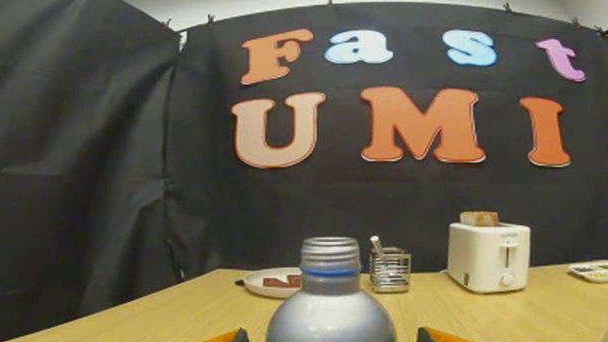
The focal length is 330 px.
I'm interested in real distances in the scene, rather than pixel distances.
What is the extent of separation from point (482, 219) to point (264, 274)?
1.693 feet

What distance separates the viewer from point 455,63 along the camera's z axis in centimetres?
94.3

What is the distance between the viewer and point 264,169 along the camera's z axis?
108.6 centimetres

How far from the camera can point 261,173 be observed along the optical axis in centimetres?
108.7

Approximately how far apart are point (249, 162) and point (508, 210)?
85.1 cm

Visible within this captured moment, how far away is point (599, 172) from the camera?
0.747m

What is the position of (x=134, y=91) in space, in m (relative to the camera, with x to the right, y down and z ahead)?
(-0.609, -0.352, 1.045)

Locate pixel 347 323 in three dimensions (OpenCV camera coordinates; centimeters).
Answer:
(2.0, 8.1, 13.6)

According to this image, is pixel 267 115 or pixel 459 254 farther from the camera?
pixel 267 115

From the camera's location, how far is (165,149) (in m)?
1.171

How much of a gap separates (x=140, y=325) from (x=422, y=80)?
1.034 meters

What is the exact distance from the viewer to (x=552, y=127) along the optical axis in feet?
2.697

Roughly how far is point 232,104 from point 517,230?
3.296 feet

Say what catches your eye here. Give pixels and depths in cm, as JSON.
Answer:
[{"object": "light wooden tabletop", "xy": [157, 323], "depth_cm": 40.4}]

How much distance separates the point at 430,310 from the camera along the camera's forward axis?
0.470m

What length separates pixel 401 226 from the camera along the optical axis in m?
0.929

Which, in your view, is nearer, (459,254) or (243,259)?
(459,254)
